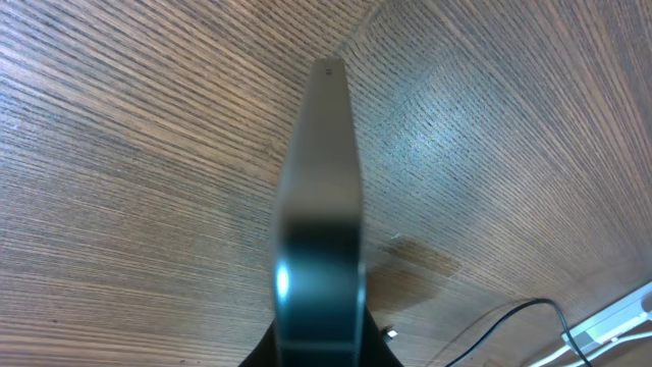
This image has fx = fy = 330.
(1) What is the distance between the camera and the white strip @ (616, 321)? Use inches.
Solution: 16.8 inches
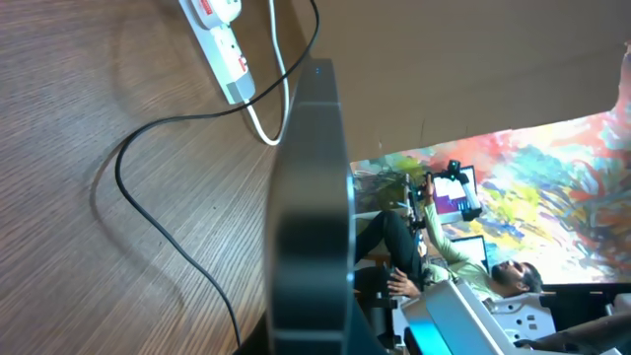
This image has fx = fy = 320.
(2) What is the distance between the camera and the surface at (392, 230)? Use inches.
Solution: 73.3 inches
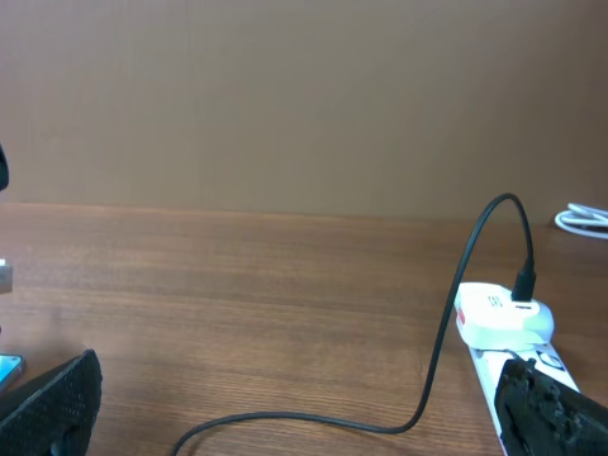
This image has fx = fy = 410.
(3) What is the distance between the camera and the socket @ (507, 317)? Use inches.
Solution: 12.8 inches
